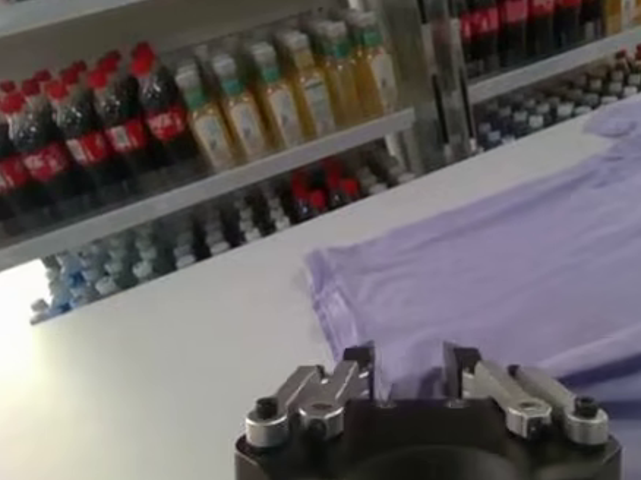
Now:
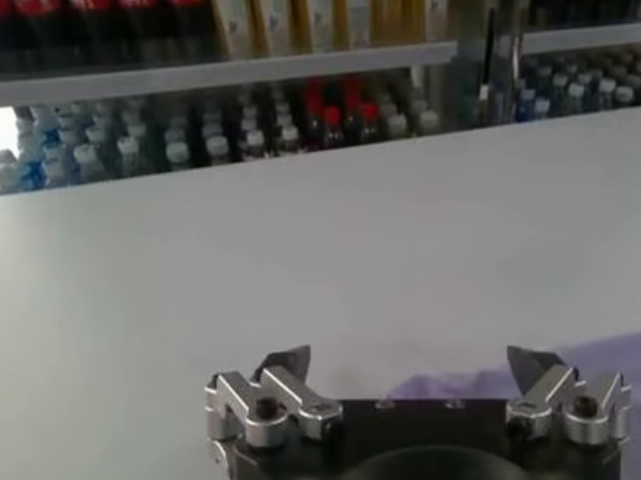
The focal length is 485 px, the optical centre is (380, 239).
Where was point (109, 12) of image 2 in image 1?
[107, 160]
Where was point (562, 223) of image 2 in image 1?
[493, 237]
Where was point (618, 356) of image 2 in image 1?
[540, 335]
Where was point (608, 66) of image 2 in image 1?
[564, 92]
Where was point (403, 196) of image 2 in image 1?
[357, 249]
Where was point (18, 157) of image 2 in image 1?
[50, 303]
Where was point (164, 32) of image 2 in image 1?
[156, 164]
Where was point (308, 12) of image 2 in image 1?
[275, 116]
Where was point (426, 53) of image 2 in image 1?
[389, 123]
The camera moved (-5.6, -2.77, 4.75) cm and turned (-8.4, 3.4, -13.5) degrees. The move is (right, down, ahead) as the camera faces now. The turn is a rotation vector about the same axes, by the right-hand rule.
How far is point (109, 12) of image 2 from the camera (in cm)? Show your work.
Match in image 1: (107, 160)
Lens distortion: small
With the camera's turn undone = (107, 160) rotated by (8.4, -3.4, 13.5) degrees = (91, 9)
Shift in x = 91 − 109 = -18 px
Pixels from centre = 91 − 380 = -289 px
Depth = (focal length × move right − pixels from centre × move ahead) / shift = (485 × (-5.6) − (-289) × 4.75) / (-18) = (-2716 − (-1372.75)) / (-18) = -1343.25 / (-18) = 74.6 cm
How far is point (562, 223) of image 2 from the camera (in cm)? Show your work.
Match in image 1: (493, 237)
Lens distortion: small
With the camera's turn undone = (493, 237) rotated by (8.4, -3.4, 13.5) degrees = (470, 190)
Shift in x = 470 − 562 = -92 px
Pixels from centre = 470 − 380 = 90 px
Depth = (focal length × move right − pixels from centre × move ahead) / shift = (485 × (-5.6) − 90 × 4.75) / (-92) = (-2716 − 427.5) / (-92) = -3143.5 / (-92) = 34.2 cm
